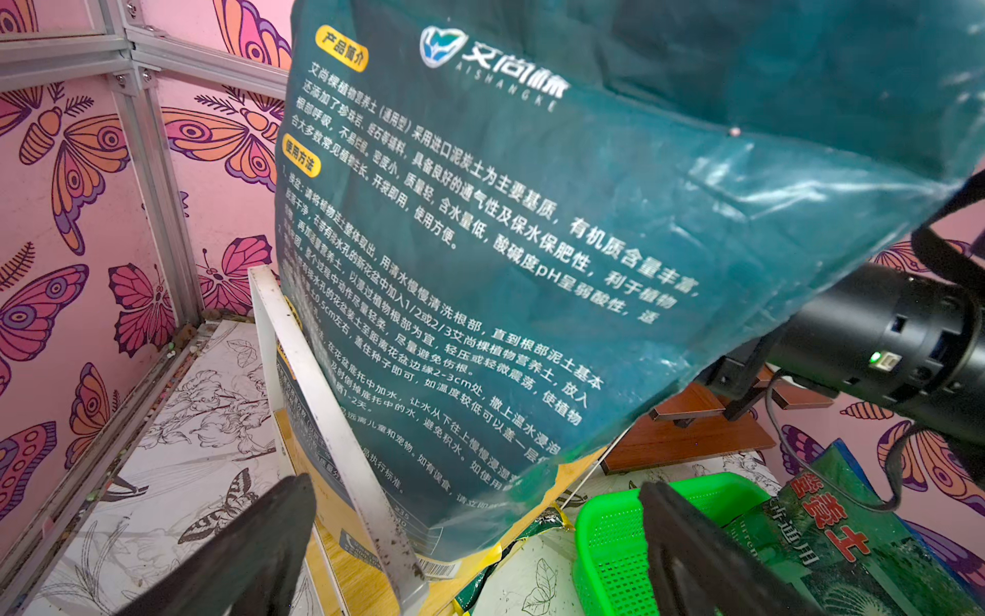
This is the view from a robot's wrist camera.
In the gripper's own frame, where vertically is the bag at (576, 189) compared with the gripper's line of pointing in cm? Round it. Don't use digits.
up seven centimetres
Estimate the left/right move needed to align the gripper with the bag at (576, 189). Give it in cm. Round it. Don't use digits.
right three centimetres
Along the gripper's pointing direction, how far is the fingertip plane from the bag at (576, 189) in cm? Round it. Don't use digits.
three centimetres
